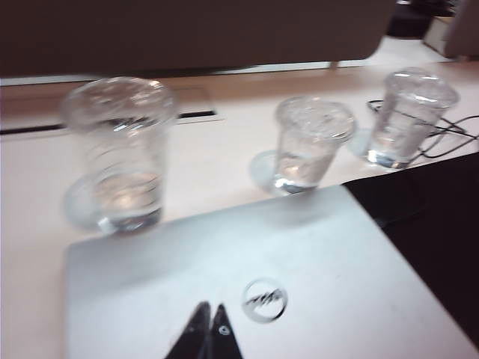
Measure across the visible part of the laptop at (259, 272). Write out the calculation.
True size: about 34.0 cm
Endpoints: (66, 272), (415, 272)
Size in pixels = 415 - 66 = 349 px
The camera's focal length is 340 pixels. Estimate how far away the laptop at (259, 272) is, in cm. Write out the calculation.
Depth = focal length * true size / size in pixels = 340 * 34.0 / 349 = 33.1 cm
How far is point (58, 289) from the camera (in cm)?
31.4
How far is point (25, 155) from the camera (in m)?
0.442
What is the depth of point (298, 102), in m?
0.402
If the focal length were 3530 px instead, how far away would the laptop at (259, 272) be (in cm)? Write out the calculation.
Depth = focal length * true size / size in pixels = 3530 * 34.0 / 349 = 343.9 cm
